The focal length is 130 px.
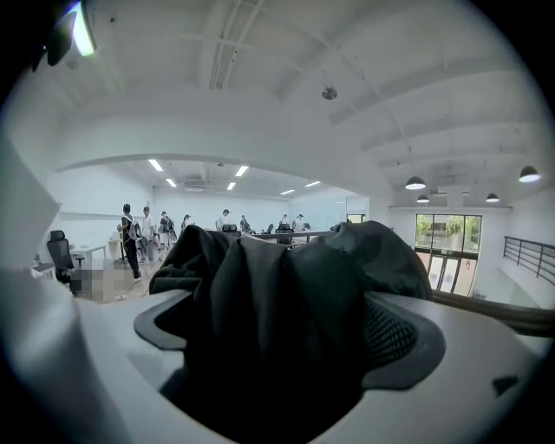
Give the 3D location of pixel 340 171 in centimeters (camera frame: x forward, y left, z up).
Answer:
(306.5, -164.6, 143.4)

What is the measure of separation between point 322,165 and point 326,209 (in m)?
3.509

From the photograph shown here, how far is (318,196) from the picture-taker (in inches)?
248.61

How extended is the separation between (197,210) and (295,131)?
5.900 meters

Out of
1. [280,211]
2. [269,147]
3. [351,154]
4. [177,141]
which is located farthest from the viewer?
[280,211]

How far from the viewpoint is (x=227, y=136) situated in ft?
5.533

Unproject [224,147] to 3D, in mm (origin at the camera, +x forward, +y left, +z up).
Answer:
(1691, 774, 1159)

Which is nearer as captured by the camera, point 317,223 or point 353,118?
point 353,118

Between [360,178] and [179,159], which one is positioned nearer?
[179,159]

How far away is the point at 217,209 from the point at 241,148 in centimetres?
535.0

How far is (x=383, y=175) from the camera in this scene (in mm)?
4373

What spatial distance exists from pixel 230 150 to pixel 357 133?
3262 millimetres

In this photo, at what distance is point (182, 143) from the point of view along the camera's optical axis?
140.8cm

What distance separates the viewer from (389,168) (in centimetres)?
378.9

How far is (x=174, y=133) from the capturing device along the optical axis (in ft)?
4.352

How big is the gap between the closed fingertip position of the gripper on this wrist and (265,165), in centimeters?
224.4

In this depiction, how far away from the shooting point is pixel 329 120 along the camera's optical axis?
2.507 m

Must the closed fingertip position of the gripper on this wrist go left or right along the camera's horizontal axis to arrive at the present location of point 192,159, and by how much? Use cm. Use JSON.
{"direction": "left", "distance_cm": 123.9}

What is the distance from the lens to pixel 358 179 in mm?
3504

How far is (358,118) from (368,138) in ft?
2.900

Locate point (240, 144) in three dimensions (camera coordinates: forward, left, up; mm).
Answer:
(1802, 558, 1271)

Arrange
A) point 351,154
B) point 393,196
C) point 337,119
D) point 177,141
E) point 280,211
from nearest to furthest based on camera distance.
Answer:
point 177,141 < point 337,119 < point 351,154 < point 393,196 < point 280,211

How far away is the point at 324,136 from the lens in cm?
267.9

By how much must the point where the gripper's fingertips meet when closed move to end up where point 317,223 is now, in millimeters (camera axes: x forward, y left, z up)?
(6219, -2034, 212)

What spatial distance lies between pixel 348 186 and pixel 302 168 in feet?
5.542

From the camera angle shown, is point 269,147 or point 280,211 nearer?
point 269,147
